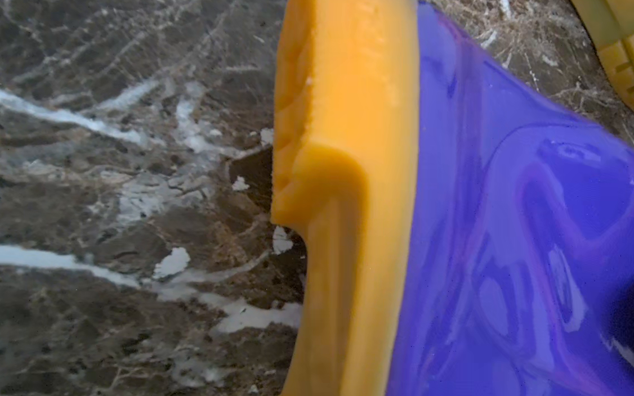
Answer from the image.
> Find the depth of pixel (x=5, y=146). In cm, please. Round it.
approximately 12 cm
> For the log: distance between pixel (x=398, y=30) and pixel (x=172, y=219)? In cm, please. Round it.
approximately 9 cm
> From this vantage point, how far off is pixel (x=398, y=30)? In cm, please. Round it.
approximately 10 cm
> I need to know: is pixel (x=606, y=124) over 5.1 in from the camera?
yes
